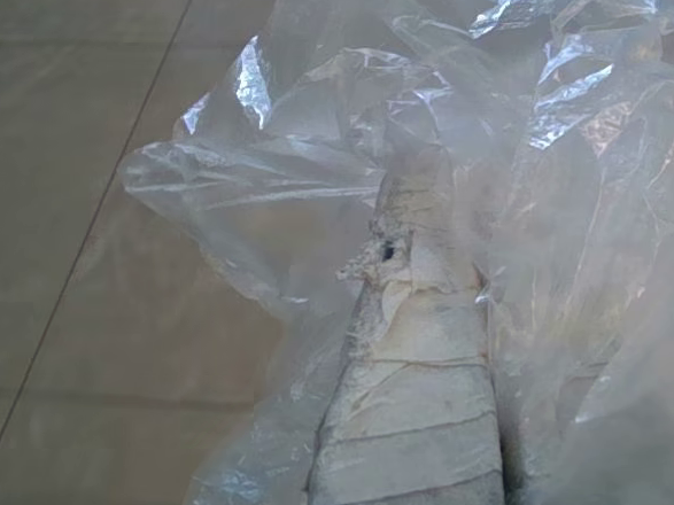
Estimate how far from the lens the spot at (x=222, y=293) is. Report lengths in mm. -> From where the picture was taken, the spot at (x=222, y=293) is about 937 millimetres away.
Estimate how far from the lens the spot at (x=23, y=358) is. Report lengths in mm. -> From where the picture was taken, the spot at (x=23, y=358) is about 916 millimetres away.
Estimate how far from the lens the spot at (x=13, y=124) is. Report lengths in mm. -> From where the picture was taken, the spot at (x=13, y=124) is about 1167 millimetres away.
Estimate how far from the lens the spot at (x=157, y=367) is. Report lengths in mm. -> From where the picture was taken, the spot at (x=157, y=367) is about 886 millimetres away.
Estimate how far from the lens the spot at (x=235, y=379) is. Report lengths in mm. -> From where the picture was taken, the spot at (x=235, y=379) is about 866 millimetres away.
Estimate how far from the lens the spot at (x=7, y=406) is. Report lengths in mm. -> From where the picture was taken, the spot at (x=7, y=406) is about 879 millimetres away.
